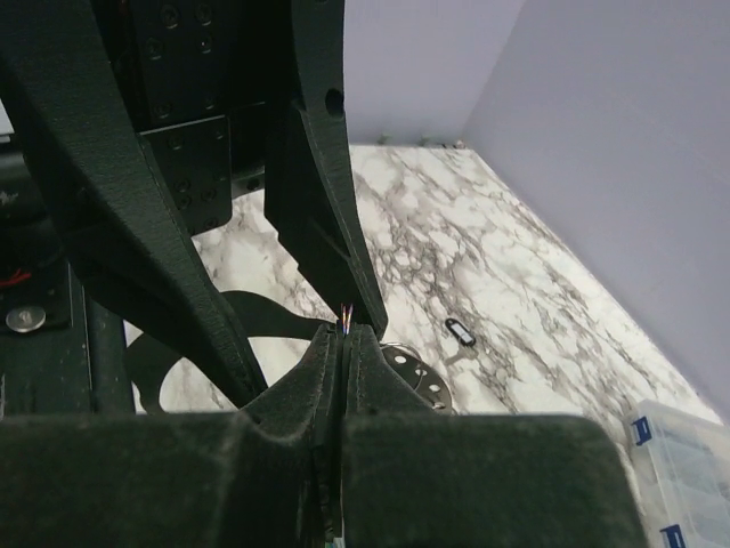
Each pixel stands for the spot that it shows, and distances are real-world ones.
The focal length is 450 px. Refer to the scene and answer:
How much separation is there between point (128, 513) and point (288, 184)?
139 mm

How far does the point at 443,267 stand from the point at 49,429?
2.094ft

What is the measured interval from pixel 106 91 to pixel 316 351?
0.078 m

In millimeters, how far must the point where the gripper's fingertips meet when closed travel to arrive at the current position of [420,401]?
67

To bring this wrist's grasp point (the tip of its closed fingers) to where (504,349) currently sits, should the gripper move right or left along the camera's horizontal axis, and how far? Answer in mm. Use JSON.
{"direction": "right", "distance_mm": 182}

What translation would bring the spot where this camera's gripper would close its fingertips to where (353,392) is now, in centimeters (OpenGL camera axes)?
(0.3, -0.3, 6.2)

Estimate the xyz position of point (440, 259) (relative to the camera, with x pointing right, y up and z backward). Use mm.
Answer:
(108, 26, -669)

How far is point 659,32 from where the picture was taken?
0.636 meters

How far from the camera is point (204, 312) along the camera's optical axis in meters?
0.118

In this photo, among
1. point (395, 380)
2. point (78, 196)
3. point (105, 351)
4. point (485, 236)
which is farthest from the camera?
point (485, 236)

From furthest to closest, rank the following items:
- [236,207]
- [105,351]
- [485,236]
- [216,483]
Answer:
[485,236], [236,207], [105,351], [216,483]

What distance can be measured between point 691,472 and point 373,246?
461 mm

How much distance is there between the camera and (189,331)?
4.94 inches

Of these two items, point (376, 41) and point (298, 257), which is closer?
point (298, 257)

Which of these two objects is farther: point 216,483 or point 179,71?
point 179,71

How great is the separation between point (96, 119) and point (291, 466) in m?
0.096

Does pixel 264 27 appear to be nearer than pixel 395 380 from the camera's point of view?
No

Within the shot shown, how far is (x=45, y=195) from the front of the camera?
12.2 cm

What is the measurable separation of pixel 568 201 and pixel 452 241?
10.29 inches

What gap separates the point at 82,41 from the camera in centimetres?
9.6

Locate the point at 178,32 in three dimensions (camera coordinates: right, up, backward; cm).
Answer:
(-5.3, 6.8, -12.4)

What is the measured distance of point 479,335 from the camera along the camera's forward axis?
0.583 meters

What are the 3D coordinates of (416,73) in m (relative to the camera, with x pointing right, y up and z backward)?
(0.092, 0.386, -0.844)

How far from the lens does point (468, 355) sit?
55.2cm

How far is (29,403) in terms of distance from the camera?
369 millimetres

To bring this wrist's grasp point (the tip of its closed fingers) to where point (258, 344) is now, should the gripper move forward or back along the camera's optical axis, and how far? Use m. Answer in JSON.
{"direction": "forward", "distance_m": 0.325}

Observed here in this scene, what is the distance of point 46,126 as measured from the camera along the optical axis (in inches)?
3.76
